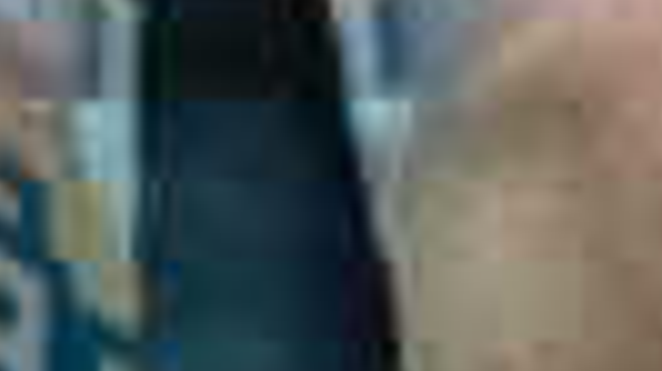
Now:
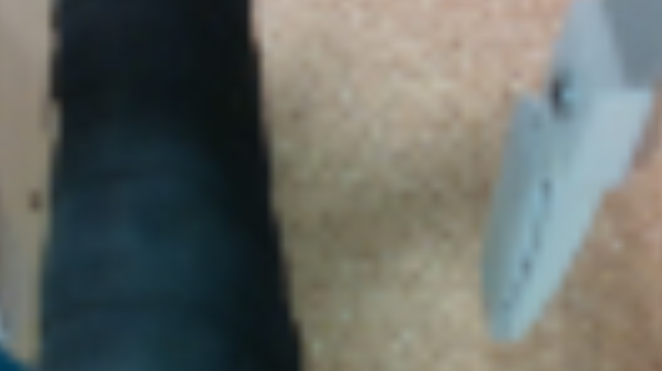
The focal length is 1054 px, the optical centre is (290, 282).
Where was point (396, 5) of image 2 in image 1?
out of view
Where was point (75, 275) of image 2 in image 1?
moved
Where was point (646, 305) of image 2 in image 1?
out of view
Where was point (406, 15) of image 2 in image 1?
out of view
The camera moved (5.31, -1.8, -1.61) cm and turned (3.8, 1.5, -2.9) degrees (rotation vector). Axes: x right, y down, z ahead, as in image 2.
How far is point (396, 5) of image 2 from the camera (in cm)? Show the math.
Same point in image 1: out of view, so can't triangulate
Depth by eye: about 36.4 cm
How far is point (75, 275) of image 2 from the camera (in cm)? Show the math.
Same point in image 1: it moved, so can't triangulate
Depth by eye: about 12.3 cm
